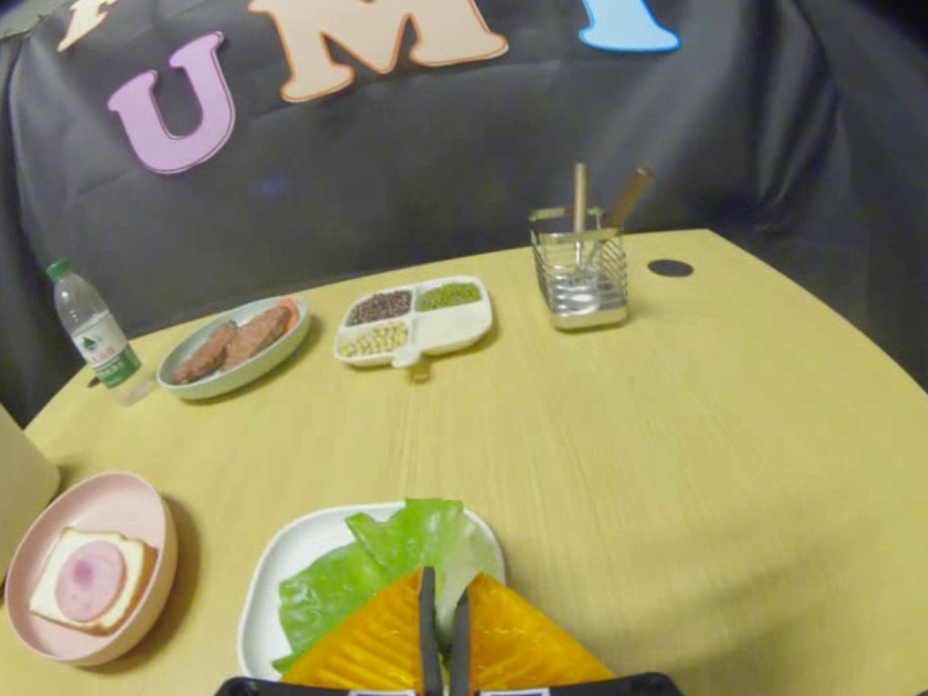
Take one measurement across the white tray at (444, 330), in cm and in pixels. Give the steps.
True span ≈ 16.7 cm
Edges: (334, 341), (491, 306)
Apparent span = √((491 - 334)² + (341 - 306)²) = 161 px
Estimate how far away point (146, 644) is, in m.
0.18
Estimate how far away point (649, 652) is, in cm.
14.8
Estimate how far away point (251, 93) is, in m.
0.52
